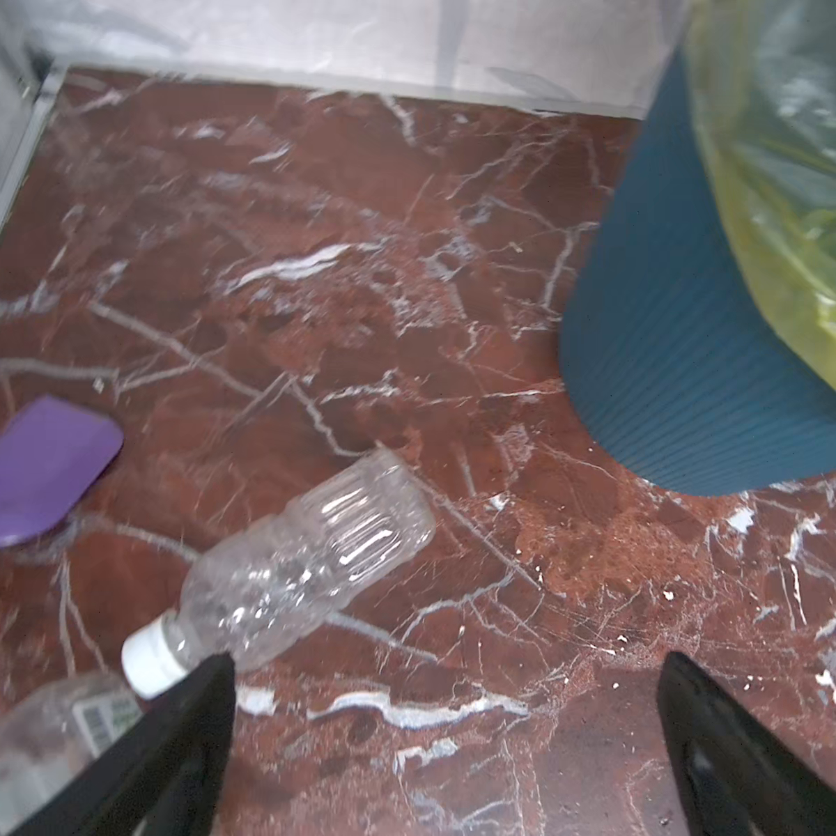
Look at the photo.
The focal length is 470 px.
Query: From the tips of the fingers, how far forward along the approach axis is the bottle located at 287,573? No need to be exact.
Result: The bottle located at 287,573: 0.11 m.
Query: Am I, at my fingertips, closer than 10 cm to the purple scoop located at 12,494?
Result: no
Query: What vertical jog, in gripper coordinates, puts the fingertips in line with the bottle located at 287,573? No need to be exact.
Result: Go 0.08 m down.
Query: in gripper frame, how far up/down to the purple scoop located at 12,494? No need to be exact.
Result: You'd move 0.07 m down.
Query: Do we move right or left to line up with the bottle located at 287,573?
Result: The answer is left.
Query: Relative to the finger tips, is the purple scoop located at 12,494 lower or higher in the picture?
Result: The purple scoop located at 12,494 is higher in the picture.
